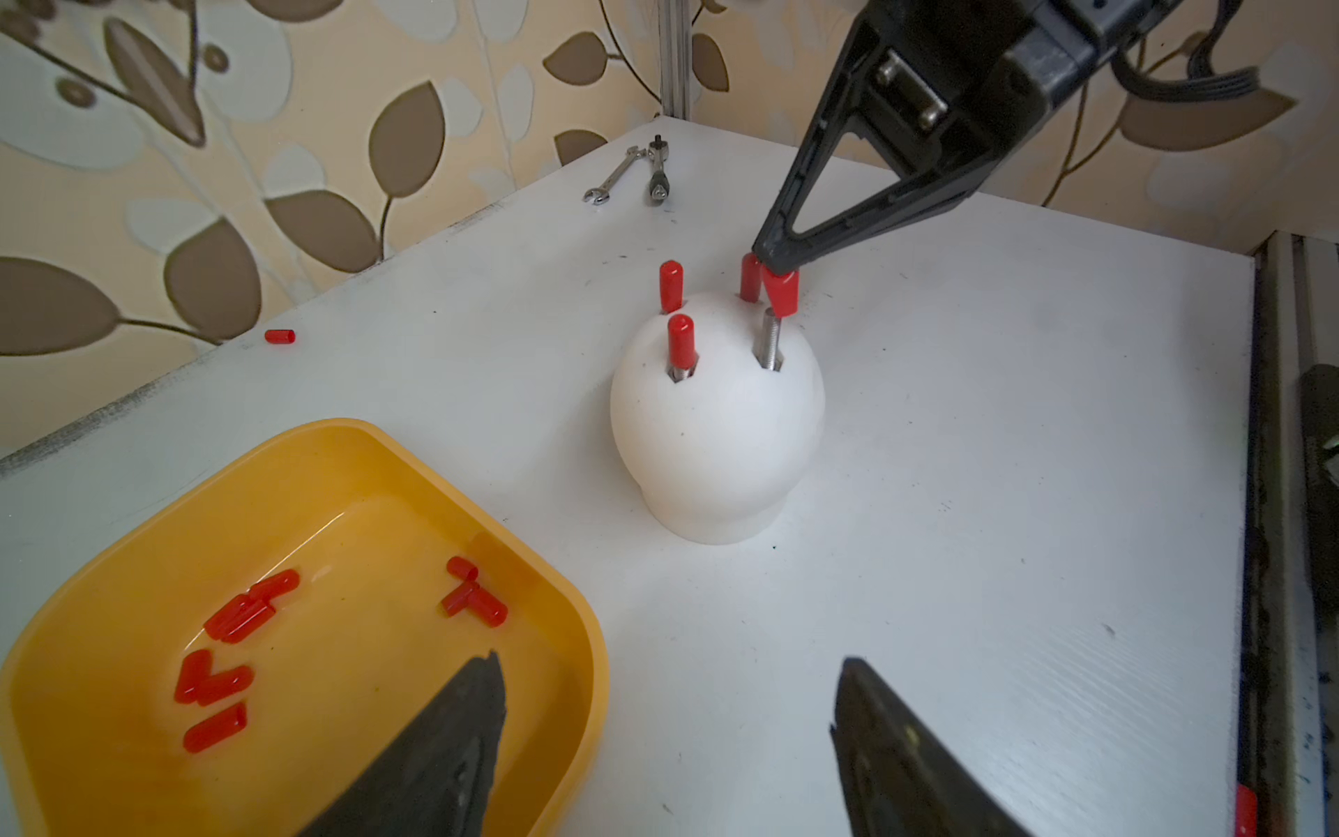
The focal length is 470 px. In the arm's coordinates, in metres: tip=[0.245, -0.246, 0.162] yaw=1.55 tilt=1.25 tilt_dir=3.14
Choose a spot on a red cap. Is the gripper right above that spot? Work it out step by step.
Red cap: pixel (681, 323)
Going straight down, the gripper lands at: (685, 801)
Offset right in the image ≈ 0.005 m
Offset up in the image ≈ 0.134 m
Image right, in the arm's axes = (cos(yaw), sin(yaw)) = (cos(1.55), sin(1.55)) = (0.021, 1.000)
Image up, in the arm's axes = (-sin(yaw), cos(yaw)) = (-1.000, 0.021)
Move = offset right × image right + offset up × image up = 0.005 × (0.021, 1.000) + 0.134 × (-1.000, 0.021) = (-0.134, 0.008) m
Target = tip + move = (0.245, -0.246) + (-0.134, 0.008) = (0.111, -0.238) m
Distance to move = √((-0.134)² + 0.008²) = 0.134 m
Lined up (within 0.02 m)? 0.134 ≥ 0.02, so no
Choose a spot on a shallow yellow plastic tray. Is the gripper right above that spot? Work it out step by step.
Shallow yellow plastic tray: pixel (328, 503)
Going straight down, the gripper lands at: (685, 801)
Offset right in the image ≈ -0.215 m
Offset up in the image ≈ 0.135 m
Image right, in the arm's axes = (cos(yaw), sin(yaw)) = (cos(1.55), sin(1.55)) = (0.021, 1.000)
Image up, in the arm's axes = (-sin(yaw), cos(yaw)) = (-1.000, 0.021)
Move = offset right × image right + offset up × image up = -0.215 × (0.021, 1.000) + 0.135 × (-1.000, 0.021) = (-0.140, -0.212) m
Target = tip + move = (0.245, -0.246) + (-0.140, -0.212) = (0.105, -0.458) m
Distance to move = √((-0.140)² + (-0.212)²) = 0.254 m
Lined up (within 0.02 m)? 0.254 ≥ 0.02, so no
